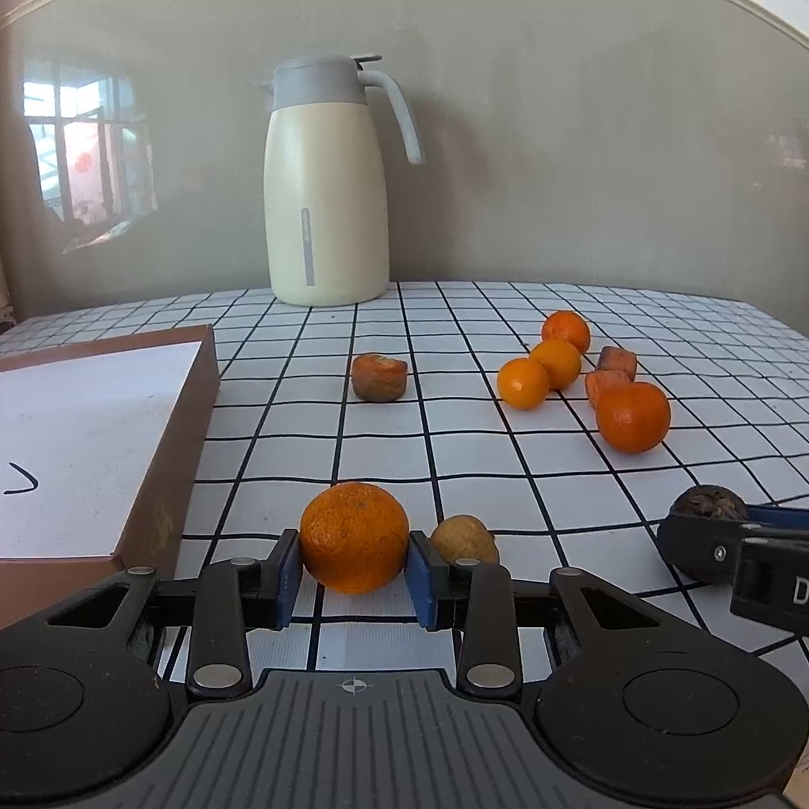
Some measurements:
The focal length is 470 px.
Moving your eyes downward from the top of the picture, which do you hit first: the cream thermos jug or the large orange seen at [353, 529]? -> the cream thermos jug
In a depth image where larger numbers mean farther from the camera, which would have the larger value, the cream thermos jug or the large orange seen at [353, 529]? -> the cream thermos jug
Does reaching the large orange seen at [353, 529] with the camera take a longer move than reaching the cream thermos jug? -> no
